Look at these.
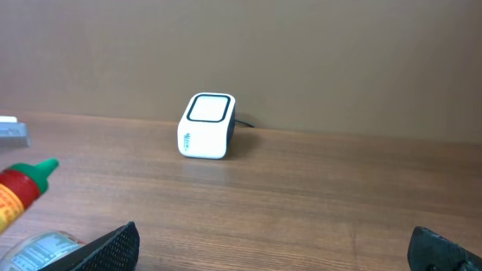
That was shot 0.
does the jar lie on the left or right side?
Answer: left
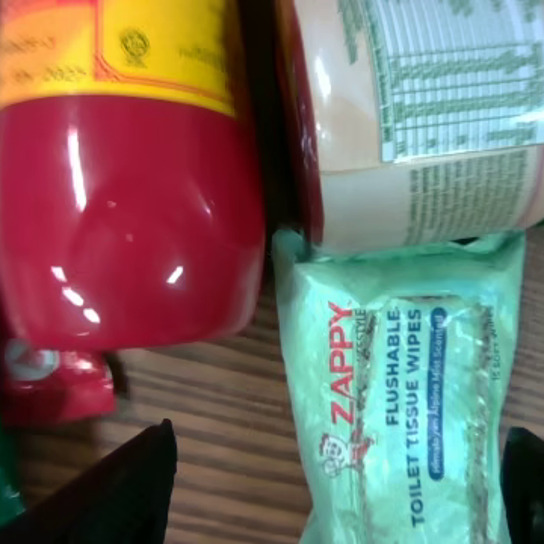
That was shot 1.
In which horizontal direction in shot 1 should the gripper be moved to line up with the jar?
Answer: right
